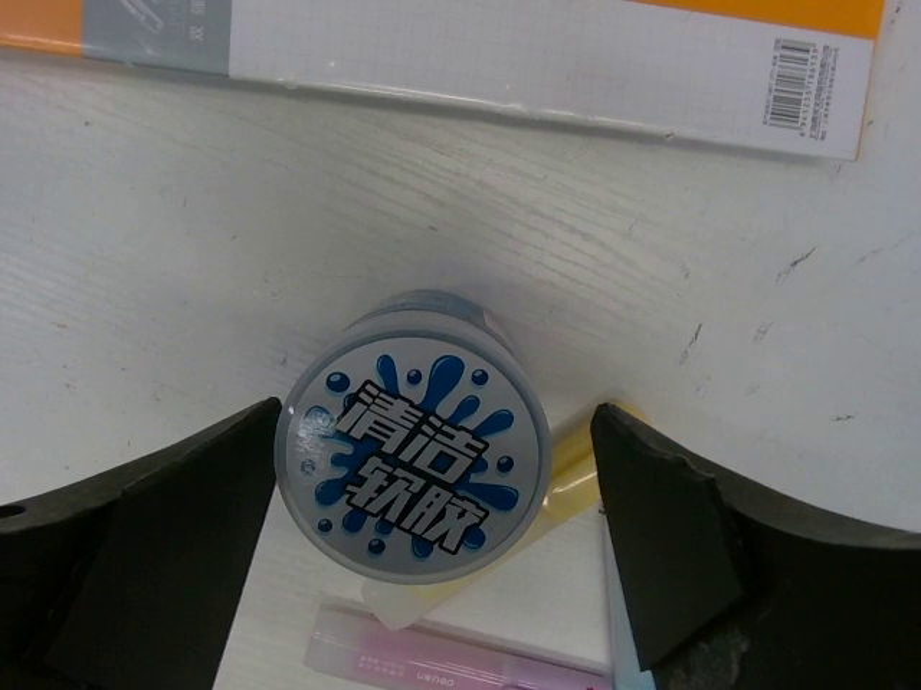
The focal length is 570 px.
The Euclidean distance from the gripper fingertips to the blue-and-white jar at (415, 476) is 2.3 cm.
